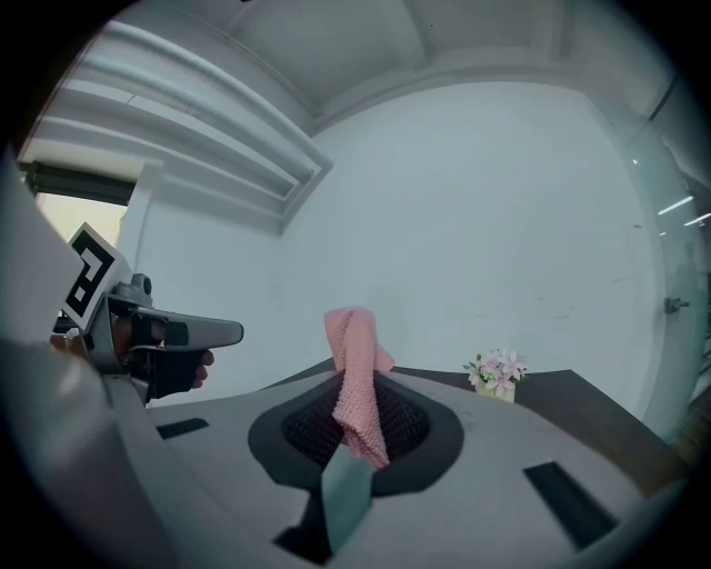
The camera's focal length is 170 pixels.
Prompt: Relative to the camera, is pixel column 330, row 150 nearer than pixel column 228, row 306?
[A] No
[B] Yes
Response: [A] No

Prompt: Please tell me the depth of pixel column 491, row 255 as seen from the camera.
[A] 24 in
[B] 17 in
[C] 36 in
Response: [A] 24 in

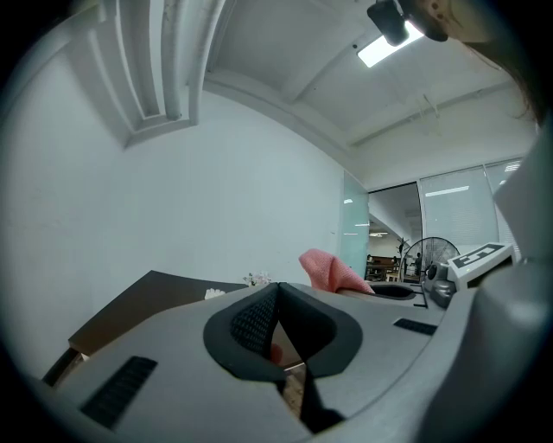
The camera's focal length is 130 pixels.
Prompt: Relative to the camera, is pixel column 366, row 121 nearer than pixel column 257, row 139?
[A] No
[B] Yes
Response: [A] No

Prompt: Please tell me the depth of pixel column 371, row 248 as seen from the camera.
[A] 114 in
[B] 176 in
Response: [B] 176 in

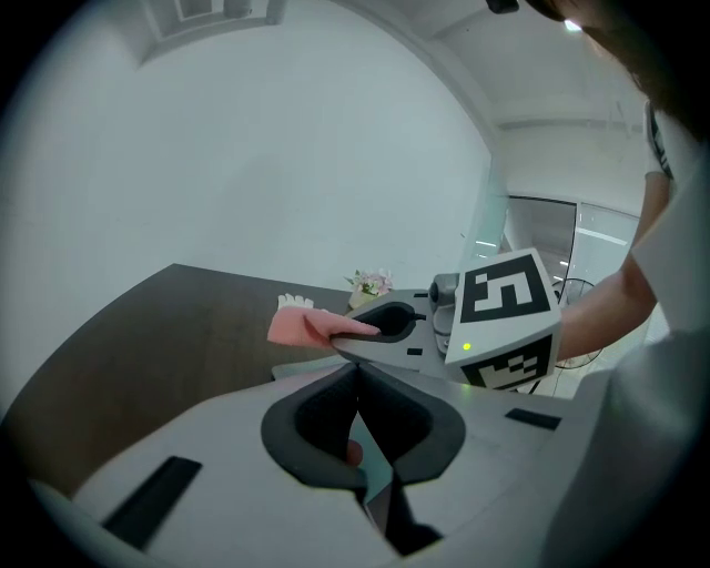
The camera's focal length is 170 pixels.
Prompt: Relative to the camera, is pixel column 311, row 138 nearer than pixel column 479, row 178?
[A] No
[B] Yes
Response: [B] Yes

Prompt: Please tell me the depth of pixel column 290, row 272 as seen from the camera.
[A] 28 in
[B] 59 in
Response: [A] 28 in

